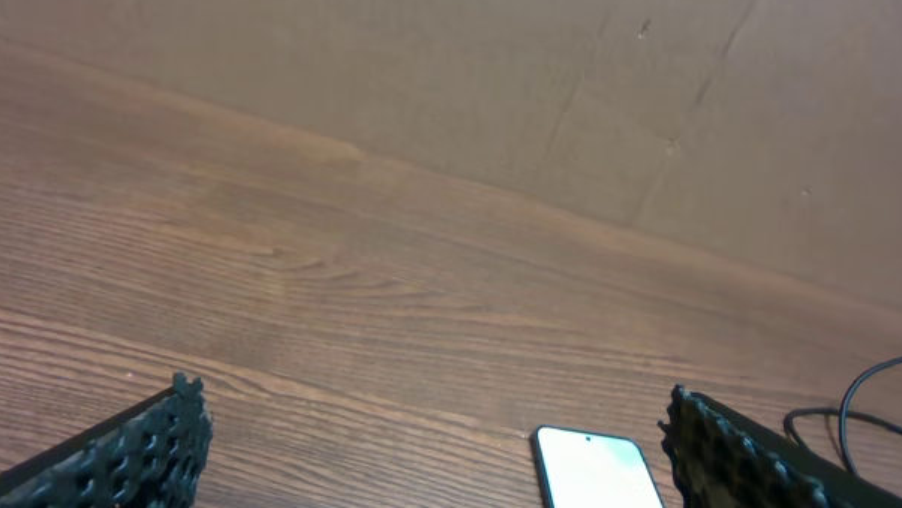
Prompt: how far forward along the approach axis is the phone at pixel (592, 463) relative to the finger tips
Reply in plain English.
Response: The phone at pixel (592, 463): 13.7 cm.

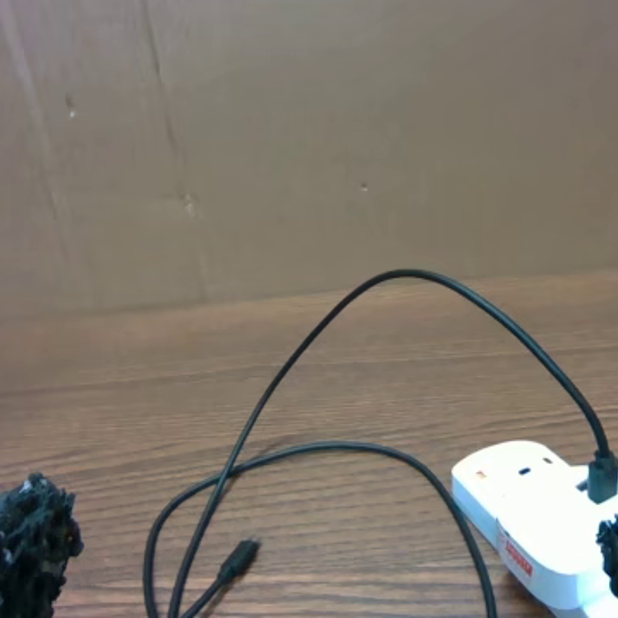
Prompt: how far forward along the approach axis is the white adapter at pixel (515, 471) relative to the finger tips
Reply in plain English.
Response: The white adapter at pixel (515, 471): 17.7 cm.

